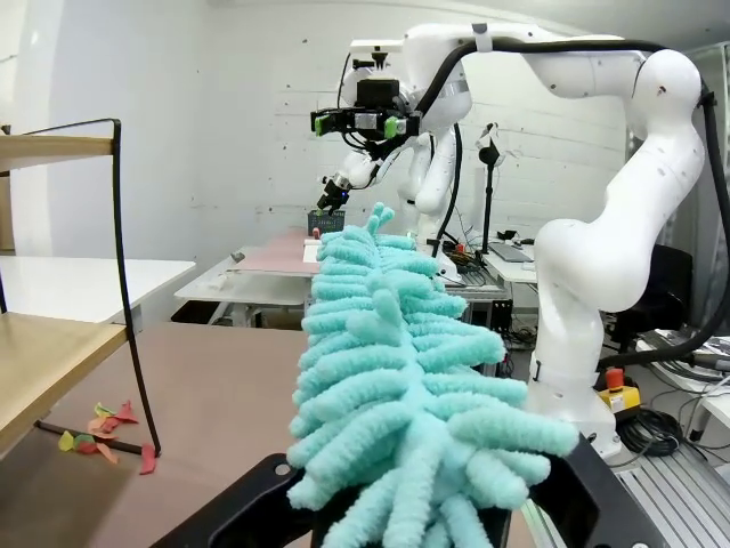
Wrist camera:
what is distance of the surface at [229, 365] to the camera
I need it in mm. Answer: 635 millimeters
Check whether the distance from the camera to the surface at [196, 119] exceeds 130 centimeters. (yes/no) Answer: yes
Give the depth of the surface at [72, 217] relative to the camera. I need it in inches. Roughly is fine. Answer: 63 inches
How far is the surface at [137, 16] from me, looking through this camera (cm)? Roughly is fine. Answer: 181 centimeters
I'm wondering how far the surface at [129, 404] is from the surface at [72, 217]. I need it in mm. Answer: 1600 millimeters
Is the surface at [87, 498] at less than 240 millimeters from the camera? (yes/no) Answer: no
